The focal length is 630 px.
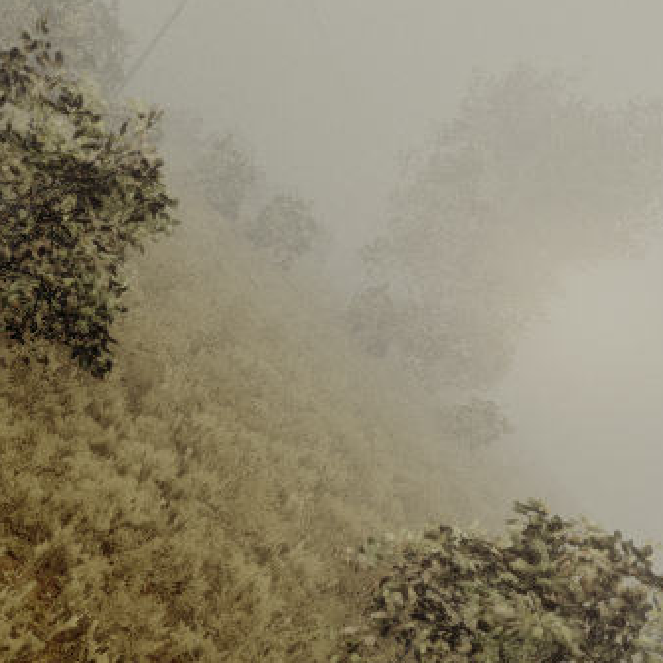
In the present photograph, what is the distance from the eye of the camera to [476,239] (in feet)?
104

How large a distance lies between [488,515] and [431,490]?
5119 mm

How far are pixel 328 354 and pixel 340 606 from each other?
13192mm

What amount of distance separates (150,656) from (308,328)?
54.6 ft

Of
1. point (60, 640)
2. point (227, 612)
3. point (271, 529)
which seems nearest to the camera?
point (60, 640)

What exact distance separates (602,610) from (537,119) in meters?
26.5

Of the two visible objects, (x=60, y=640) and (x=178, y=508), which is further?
(x=178, y=508)

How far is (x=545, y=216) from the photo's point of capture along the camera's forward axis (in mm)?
28385

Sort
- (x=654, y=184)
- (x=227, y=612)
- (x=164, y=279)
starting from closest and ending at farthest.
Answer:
(x=227, y=612) → (x=164, y=279) → (x=654, y=184)

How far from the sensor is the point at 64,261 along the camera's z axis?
19.6 ft

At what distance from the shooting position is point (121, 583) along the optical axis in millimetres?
4807

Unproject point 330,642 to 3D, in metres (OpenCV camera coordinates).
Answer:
(-0.02, 3.07, 6.00)

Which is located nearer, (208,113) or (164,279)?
(164,279)

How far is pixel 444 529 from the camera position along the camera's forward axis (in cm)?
719

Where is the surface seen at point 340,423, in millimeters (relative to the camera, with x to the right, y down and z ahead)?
(116, 1897, 12849)

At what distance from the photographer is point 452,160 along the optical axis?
89.2 ft

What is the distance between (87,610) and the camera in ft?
12.5

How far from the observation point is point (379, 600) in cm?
703

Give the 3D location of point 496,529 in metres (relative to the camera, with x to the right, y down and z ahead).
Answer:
(4.23, 5.28, 16.99)

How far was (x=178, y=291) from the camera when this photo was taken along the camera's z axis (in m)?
12.3

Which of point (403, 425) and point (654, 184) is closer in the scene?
point (403, 425)

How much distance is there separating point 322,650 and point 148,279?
26.6ft
